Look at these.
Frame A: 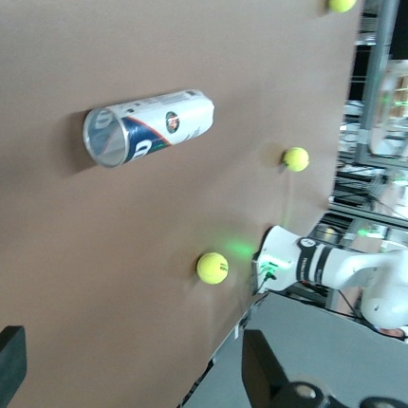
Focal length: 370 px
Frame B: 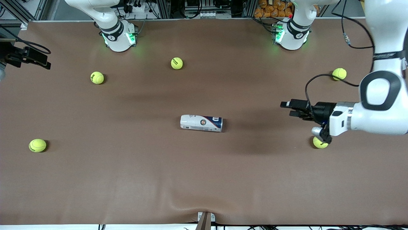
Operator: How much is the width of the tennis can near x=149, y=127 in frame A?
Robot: roughly 3 inches
